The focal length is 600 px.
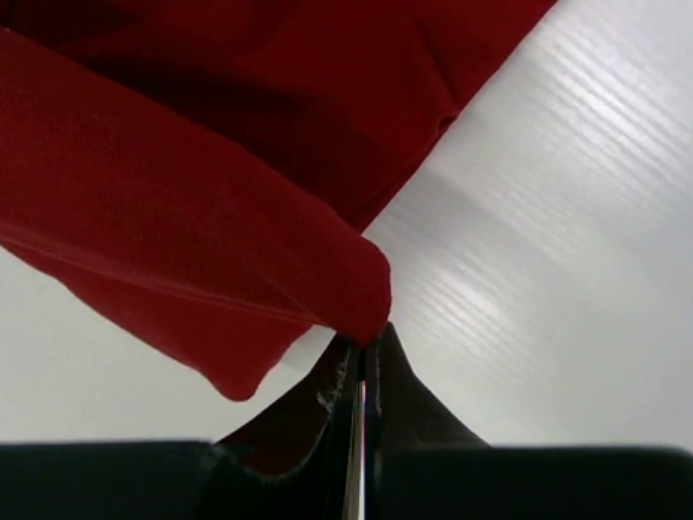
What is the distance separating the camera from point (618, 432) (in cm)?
26.8

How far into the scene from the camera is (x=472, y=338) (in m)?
0.263

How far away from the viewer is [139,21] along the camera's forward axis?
230 millimetres

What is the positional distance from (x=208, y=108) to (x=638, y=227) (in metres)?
0.177

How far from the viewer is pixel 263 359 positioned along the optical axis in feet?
0.908

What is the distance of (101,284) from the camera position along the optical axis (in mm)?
275

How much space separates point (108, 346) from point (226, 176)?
0.184 meters

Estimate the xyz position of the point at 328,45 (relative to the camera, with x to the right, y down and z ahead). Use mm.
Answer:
(-6, -79, 220)

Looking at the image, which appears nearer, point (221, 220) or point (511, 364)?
point (221, 220)

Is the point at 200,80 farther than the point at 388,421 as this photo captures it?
Yes

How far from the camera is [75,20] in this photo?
0.769 feet

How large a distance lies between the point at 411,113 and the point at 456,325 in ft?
0.315

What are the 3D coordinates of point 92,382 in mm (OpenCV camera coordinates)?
(-131, 63, 316)

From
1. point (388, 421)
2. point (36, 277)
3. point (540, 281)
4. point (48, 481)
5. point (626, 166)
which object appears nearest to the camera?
point (48, 481)

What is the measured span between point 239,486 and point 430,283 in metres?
0.221

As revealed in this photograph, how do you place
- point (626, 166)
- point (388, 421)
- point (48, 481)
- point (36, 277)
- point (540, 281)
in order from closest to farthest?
point (48, 481), point (388, 421), point (626, 166), point (540, 281), point (36, 277)

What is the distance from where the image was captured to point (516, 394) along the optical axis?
270 millimetres

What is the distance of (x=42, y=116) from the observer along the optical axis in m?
0.158

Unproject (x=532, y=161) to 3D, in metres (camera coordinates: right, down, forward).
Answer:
(0.073, -0.038, 0.227)

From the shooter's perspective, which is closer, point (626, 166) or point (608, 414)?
point (626, 166)

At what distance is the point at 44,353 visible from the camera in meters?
0.314

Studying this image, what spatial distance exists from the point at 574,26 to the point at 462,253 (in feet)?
0.318
